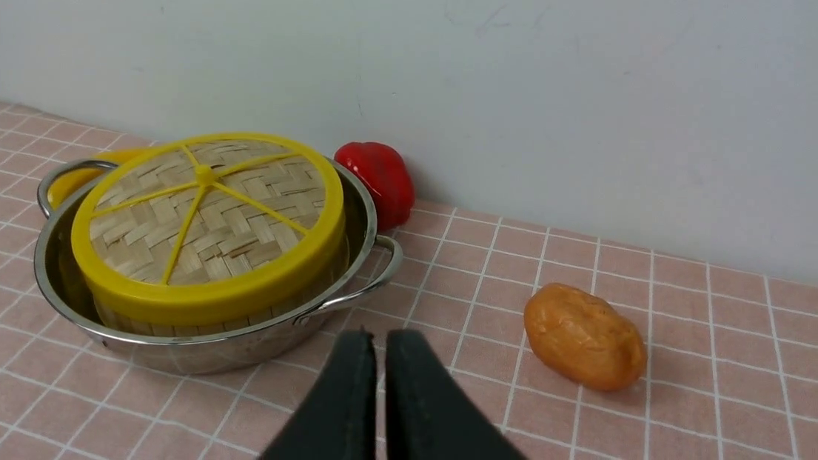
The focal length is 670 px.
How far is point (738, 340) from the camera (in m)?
0.55
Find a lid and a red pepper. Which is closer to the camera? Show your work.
Lid: at (207, 229), depth ≈ 52.5 cm
Red pepper: at (371, 161), depth ≈ 66.8 cm
Comparison: 52.5 < 66.8
Closer: lid
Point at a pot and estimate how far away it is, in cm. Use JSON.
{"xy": [184, 355], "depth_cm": 48.6}
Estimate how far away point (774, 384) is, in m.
0.51
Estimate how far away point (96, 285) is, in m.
0.51
